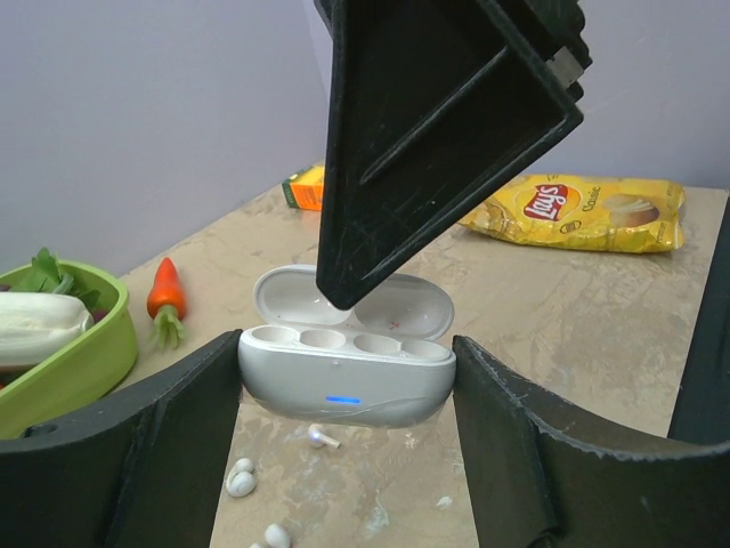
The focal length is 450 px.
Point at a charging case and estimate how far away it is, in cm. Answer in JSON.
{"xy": [363, 365], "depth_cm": 12.6}
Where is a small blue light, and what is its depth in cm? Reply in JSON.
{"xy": [331, 399], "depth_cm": 12.7}
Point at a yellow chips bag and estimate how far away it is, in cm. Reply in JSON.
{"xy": [591, 214], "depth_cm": 51.2}
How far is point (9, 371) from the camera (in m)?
0.38
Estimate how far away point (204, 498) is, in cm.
11.3
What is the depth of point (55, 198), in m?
0.59
